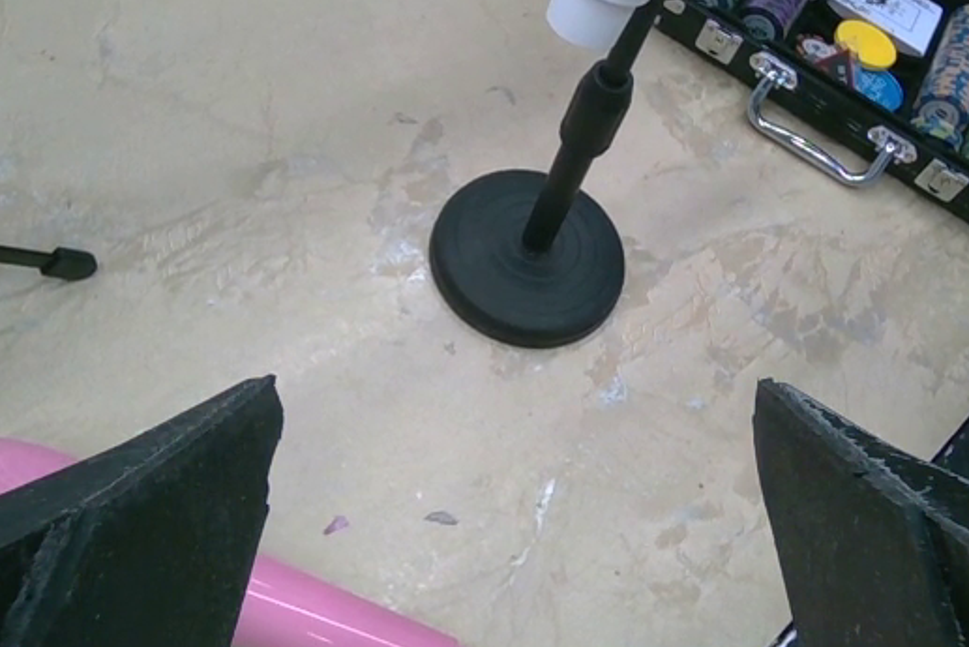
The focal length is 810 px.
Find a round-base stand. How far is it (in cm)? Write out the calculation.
Position in the image: (533, 297)
Edge pixels: (440, 219), (615, 303)
Apparent size = sqrt((615 - 440)^2 + (303 - 219)^2) = 194 px
Physical size ≈ 10.7 cm
Distance = focal length * physical size / apparent size = 810 * 10.7 / 194 = 44.7 cm
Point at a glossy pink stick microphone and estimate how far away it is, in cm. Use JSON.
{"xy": [312, 629], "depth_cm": 30.5}
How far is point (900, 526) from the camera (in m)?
0.09
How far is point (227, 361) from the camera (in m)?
0.38
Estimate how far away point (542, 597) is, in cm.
36.4
